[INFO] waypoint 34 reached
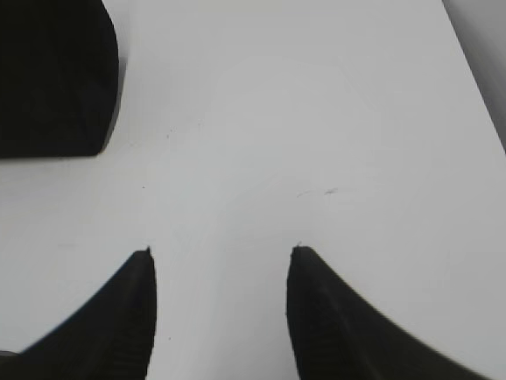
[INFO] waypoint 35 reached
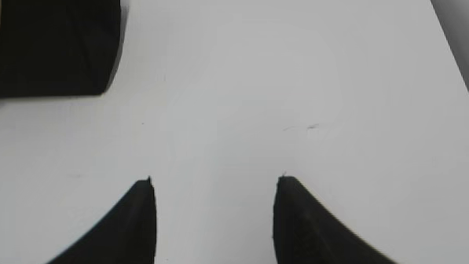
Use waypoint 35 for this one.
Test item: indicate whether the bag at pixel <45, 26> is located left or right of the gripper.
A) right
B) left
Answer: B)
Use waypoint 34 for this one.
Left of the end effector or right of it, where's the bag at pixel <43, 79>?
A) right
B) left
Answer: B)
